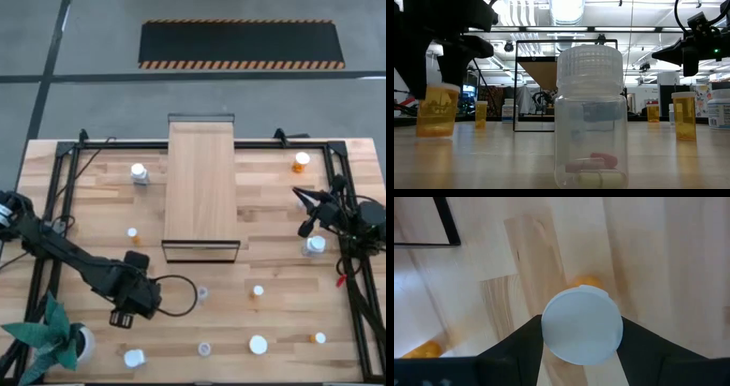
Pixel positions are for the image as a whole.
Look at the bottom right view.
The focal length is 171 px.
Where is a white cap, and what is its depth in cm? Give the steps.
Position in the image: (582, 333)
Endpoints: (559, 293), (605, 360)
Apparent size = √((605 − 559)² + (360 − 293)²) = 81 px
Real size ≈ 4.5 cm
Distance from the camera = focal length × real size ÷ apparent size = 171 × 4.5 ÷ 81 = 9.5 cm
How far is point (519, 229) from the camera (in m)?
0.148
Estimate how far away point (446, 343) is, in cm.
18.7
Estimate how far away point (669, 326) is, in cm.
15.5
